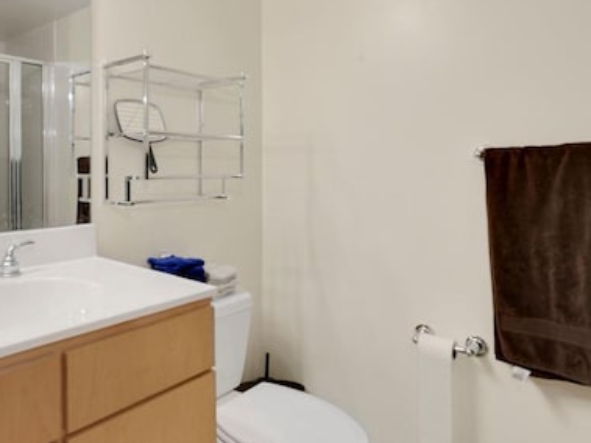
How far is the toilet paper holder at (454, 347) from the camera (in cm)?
144.6
